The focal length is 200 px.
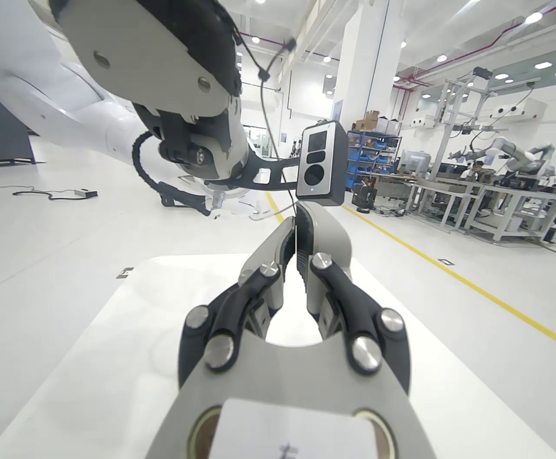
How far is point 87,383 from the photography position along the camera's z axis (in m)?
0.243

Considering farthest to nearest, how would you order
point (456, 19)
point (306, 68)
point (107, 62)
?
point (306, 68), point (456, 19), point (107, 62)

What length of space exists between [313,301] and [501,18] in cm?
753.4

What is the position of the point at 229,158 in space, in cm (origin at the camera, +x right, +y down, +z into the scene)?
(-5.3, -4.5, 15.5)

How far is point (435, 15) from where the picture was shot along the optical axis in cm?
457.2

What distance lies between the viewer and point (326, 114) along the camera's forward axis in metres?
6.934

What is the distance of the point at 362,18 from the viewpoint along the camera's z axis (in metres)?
4.424

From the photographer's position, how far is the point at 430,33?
16.426ft

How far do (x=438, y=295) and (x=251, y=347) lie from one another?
79.87 inches

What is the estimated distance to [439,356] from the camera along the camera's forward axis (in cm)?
33.6

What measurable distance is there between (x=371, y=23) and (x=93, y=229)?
6.427 metres

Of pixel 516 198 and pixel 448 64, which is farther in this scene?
pixel 448 64

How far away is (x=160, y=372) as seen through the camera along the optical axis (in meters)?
0.269

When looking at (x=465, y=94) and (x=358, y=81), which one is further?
(x=358, y=81)

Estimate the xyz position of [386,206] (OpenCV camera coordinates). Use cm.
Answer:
(195.0, -17.5, 409.2)

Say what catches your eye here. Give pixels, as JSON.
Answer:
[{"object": "thin black zip tie", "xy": [263, 74]}]

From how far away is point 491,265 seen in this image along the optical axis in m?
2.187

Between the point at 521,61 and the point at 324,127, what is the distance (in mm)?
7834
